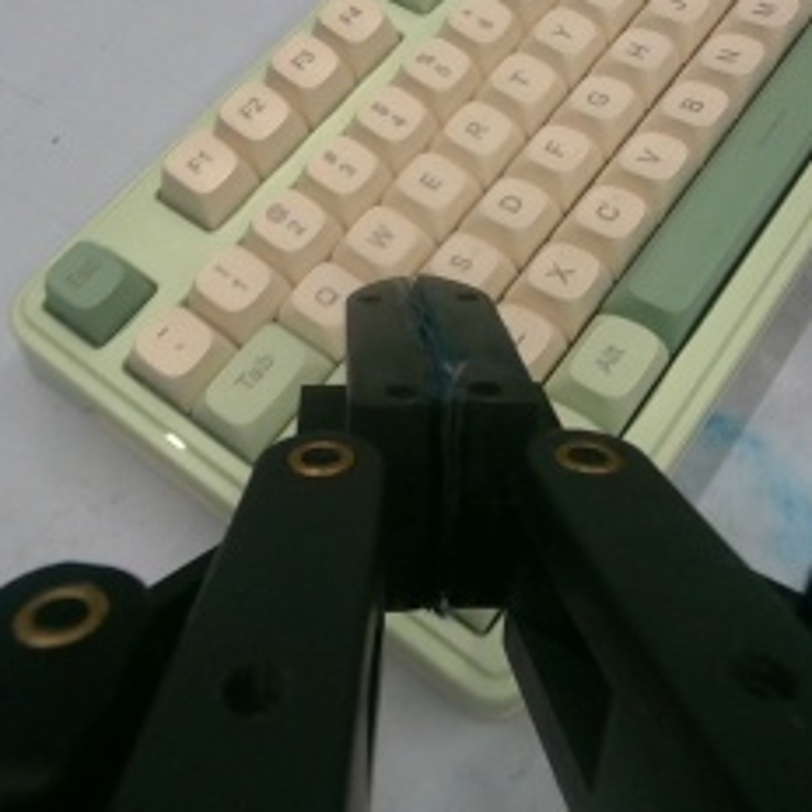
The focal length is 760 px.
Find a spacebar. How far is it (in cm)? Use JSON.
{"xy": [663, 295], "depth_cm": 15.7}
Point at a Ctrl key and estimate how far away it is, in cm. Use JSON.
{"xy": [99, 292], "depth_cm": 16.5}
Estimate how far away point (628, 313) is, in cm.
16.0
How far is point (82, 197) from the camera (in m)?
0.229
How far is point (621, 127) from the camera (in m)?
0.179
